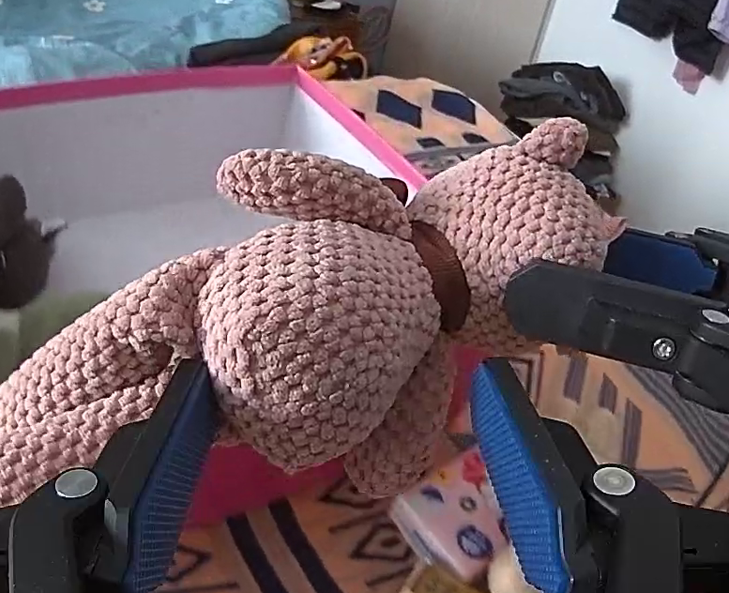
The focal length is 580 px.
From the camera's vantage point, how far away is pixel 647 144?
152.9cm

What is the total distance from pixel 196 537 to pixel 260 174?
0.599 ft

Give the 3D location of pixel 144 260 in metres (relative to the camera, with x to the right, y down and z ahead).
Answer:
(-0.141, -0.021, 0.352)

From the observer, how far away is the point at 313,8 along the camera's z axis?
75.66 inches

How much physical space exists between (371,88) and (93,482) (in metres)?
0.620

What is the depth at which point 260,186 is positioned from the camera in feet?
0.422

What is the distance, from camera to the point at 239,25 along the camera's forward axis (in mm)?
1094

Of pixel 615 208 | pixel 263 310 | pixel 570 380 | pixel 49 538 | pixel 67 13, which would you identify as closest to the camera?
pixel 49 538

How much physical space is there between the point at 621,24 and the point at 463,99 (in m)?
1.199

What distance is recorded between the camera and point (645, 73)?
58.04 inches

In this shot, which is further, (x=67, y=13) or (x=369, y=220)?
(x=67, y=13)

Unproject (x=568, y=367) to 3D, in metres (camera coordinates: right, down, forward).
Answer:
(0.138, 0.050, 0.376)

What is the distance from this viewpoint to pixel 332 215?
0.134 m

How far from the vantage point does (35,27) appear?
97.6 cm

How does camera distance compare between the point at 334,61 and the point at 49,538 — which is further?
the point at 334,61

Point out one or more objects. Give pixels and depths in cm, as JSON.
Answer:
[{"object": "pink knitted teddy bear", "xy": [335, 304], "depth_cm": 11.3}]

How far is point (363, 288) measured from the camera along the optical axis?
0.388ft

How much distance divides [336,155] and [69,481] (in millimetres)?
308
